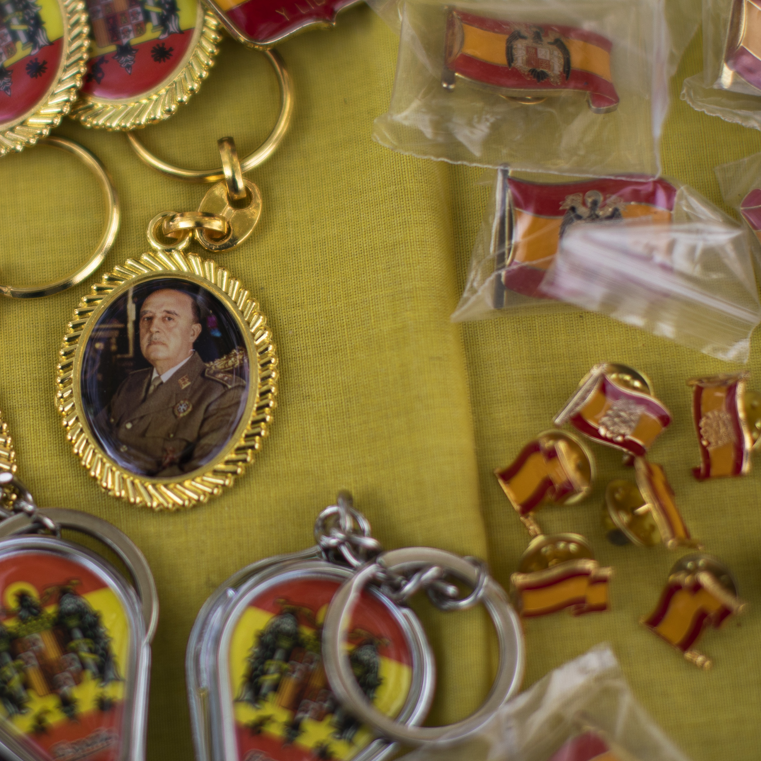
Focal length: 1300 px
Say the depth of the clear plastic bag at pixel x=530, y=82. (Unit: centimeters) ~20.4 cm.
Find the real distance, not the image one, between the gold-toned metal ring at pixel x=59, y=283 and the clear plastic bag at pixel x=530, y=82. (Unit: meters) ~0.081 m.
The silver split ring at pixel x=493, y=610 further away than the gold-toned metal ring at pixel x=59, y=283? Nope.
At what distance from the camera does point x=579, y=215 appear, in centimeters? ~19.7 cm.
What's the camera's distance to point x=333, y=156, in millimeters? ~210 mm.
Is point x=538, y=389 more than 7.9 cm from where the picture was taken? Yep.
